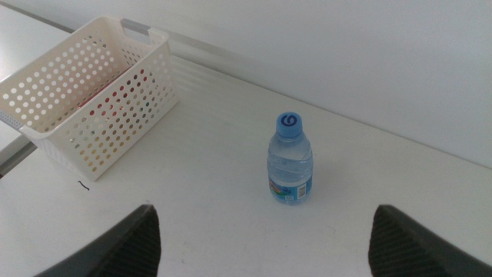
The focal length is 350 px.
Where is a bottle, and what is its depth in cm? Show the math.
Location: (289, 147)
Endpoints: (267, 158), (312, 158)
Span in the image = 312 - 267 = 45 px
Physical span ≈ 5.9 cm
Distance from the camera = focal length · physical span / span in the image = 350 · 5.9 / 45 = 45.9 cm
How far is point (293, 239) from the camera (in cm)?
50.6
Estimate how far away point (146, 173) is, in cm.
58.7
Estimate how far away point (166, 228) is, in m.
0.522
